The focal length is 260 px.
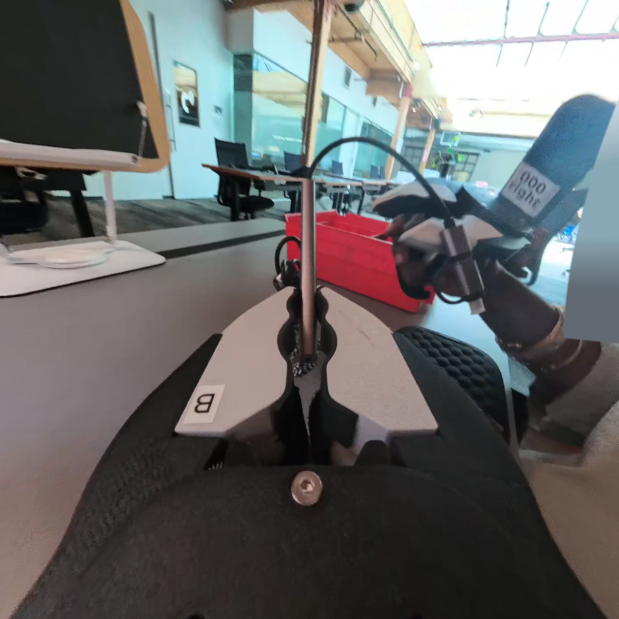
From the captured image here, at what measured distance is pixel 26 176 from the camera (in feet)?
3.880

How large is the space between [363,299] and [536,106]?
718.7cm

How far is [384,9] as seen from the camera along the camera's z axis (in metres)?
4.480

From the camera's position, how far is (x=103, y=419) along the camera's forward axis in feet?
0.649

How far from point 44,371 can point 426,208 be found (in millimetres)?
358

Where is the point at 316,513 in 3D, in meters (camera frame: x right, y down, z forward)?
(0.001, 0.036, 0.046)

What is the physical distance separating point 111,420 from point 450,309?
1.600ft

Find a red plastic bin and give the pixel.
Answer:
(351, 258)

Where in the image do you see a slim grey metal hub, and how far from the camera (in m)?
[308, 261], 0.133 m

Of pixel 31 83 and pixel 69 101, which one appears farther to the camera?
pixel 69 101

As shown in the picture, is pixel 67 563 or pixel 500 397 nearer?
pixel 67 563

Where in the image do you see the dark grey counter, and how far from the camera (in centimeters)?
[100,335], 28.0 centimeters

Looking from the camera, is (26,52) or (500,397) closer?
(500,397)

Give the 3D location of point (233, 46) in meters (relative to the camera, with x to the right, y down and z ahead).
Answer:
(-1.314, -4.571, 4.515)

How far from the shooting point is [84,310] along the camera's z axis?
0.315 meters

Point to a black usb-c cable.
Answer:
[424,183]

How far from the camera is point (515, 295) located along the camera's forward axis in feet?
0.859

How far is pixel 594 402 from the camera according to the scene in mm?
248

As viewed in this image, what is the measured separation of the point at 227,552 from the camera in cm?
4.2

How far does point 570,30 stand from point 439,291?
671.1 centimetres

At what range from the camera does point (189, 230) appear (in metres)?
0.680
